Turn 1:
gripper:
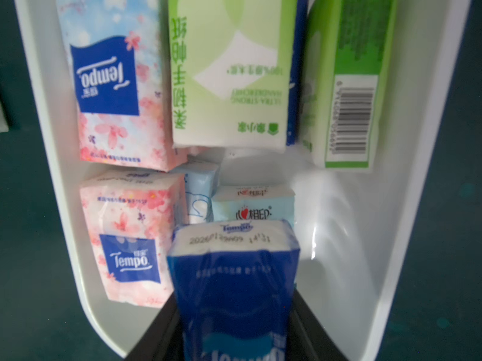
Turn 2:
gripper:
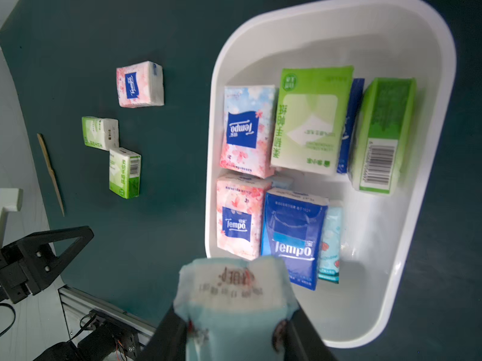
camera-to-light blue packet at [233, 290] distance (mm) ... 72
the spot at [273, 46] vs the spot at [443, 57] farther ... spot at [273, 46]
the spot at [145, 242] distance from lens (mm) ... 373
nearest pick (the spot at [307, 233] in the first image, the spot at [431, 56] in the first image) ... spot at [431, 56] in the first image
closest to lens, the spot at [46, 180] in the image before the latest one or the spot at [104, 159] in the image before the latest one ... spot at [104, 159] in the image before the latest one
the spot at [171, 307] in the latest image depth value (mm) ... 74
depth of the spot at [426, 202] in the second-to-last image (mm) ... 152
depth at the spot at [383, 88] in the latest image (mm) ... 146
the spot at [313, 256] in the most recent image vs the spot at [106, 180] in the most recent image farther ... spot at [106, 180] in the most recent image
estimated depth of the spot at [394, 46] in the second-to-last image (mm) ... 87
